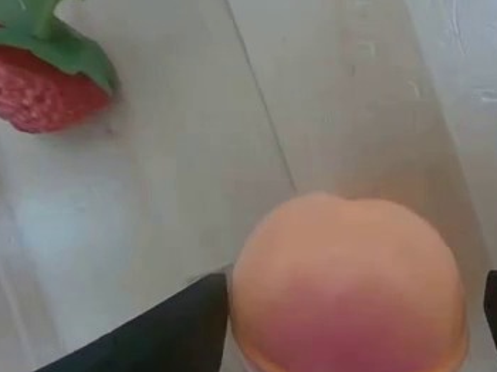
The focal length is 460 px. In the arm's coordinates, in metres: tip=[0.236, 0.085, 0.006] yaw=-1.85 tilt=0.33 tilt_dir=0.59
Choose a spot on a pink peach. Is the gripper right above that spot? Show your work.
Pink peach: at (347, 305)
Going straight down, the gripper lands at: (359, 288)
Error right in the image ≈ 0.001 m
Error up in the image ≈ 0.003 m
Image right, in the arm's axes = (cos(yaw), sin(yaw)) = (cos(-1.85), sin(-1.85)) = (-0.276, -0.961)
Image up, in the arm's axes = (-sin(yaw), cos(yaw)) = (0.961, -0.276)
Move = error right * image right + error up * image up = 0.001 * (-0.276, -0.961) + 0.003 * (0.961, -0.276) = (0.003, -0.002) m
Target = tip + move = (0.236, 0.085) + (0.003, -0.002) = (0.239, 0.083) m
Length of the move = sqrt(0.003^2 + (-0.002)^2) = 0.004 m
Lined up (within 0.02 m)? 0.004 < 0.02, so yes
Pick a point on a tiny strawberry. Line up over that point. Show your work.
Tiny strawberry: at (37, 73)
Going straight down, the gripper lands at: (359, 288)
Error right in the image ≈ -0.079 m
Error up in the image ≈ 0.051 m
Image right, in the arm's axes = (cos(yaw), sin(yaw)) = (cos(-1.85), sin(-1.85)) = (-0.276, -0.961)
Image up, in the arm's axes = (-sin(yaw), cos(yaw)) = (0.961, -0.276)
Move = error right * image right + error up * image up = -0.079 * (-0.276, -0.961) + 0.051 * (0.961, -0.276) = (0.071, 0.062) m
Target = tip + move = (0.236, 0.085) + (0.071, 0.062) = (0.307, 0.147) m
Length of the move = sqrt(0.071^2 + 0.062^2) = 0.094 m
Lined up to begin with (within 0.02 m)? 0.094 >= 0.02, so no
